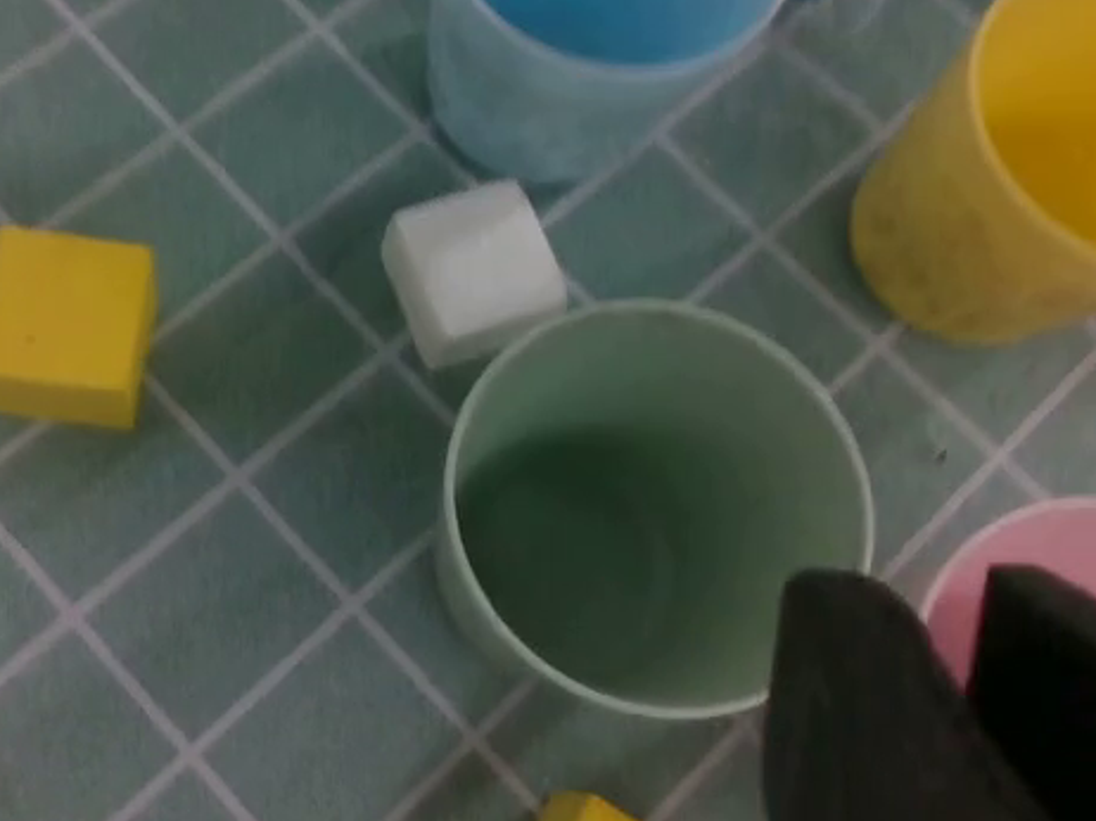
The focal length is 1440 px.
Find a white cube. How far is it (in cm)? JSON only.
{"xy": [470, 274], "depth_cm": 33.4}
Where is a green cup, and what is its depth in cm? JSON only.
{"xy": [653, 497], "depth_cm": 33.7}
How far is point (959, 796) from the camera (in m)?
0.081
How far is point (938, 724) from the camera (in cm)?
8.9
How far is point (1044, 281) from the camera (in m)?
0.317
